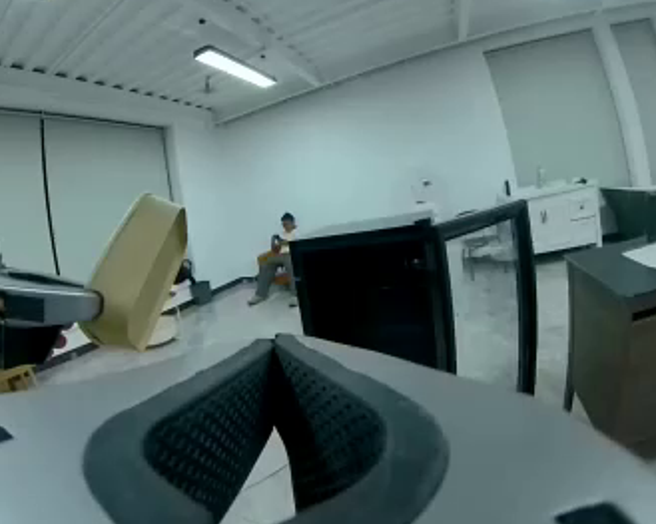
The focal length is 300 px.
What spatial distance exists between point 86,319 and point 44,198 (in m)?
3.53

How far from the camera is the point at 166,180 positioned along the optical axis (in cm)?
384.3

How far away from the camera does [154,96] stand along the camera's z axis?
10.644ft

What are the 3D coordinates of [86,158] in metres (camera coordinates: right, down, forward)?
(-2.831, -1.096, 2.712)

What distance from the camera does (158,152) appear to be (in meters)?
3.67

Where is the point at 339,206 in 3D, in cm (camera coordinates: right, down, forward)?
(17.3, -75.7, 411.3)

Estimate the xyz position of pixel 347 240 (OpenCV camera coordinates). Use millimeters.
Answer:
(53, -56, 795)

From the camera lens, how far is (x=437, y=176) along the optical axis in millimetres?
3624

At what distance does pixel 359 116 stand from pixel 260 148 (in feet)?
5.32

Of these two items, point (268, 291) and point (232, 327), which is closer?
point (232, 327)

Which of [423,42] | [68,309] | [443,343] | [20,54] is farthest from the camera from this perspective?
[423,42]

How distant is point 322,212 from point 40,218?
11.463ft

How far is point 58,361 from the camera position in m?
2.29

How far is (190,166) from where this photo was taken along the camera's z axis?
3998 millimetres

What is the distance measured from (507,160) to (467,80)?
3.651 ft

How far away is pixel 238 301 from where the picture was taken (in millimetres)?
3945

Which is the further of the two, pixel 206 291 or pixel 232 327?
pixel 206 291

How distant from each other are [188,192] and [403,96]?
330.6cm

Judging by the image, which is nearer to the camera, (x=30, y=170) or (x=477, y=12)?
(x=30, y=170)

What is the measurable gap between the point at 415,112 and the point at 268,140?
7.216ft

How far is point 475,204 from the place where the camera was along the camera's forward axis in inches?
140.42

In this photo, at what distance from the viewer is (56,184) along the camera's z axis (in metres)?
2.43

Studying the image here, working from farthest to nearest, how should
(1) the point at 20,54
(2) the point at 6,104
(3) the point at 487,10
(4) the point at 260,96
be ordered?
(4) the point at 260,96
(3) the point at 487,10
(2) the point at 6,104
(1) the point at 20,54
